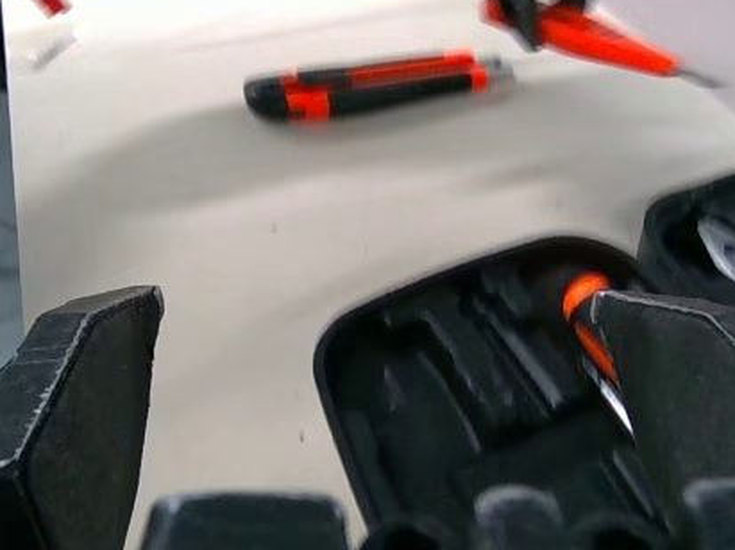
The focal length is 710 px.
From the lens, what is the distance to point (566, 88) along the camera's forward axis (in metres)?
0.412

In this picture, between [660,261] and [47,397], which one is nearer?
[47,397]

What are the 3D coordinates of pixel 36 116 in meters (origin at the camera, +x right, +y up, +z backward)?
(-0.191, 0.092, -0.406)

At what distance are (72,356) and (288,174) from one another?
0.994 ft

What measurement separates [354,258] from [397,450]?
0.340ft

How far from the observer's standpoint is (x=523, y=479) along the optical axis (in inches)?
9.28

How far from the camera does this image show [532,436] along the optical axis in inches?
9.80

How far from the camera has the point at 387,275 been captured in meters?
0.314

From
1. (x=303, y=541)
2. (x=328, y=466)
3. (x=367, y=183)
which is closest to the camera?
(x=303, y=541)

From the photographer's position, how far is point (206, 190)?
356 millimetres

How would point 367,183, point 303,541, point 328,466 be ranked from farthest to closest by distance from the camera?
point 367,183 > point 328,466 > point 303,541

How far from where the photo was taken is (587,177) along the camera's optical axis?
357 mm

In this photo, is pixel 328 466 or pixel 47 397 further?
pixel 328 466

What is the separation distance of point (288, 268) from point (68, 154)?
0.505ft

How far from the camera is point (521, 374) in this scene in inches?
10.30

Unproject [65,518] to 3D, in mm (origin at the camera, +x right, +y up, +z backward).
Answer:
(-27, -22, -62)

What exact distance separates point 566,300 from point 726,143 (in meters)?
0.161

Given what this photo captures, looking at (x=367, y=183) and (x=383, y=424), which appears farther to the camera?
(x=367, y=183)

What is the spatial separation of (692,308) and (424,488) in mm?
167

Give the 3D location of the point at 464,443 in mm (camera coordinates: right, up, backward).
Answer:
(33, -58, -248)

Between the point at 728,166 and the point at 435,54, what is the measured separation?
0.552 feet

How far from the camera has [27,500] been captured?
0.185ft

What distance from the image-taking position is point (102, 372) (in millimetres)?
73
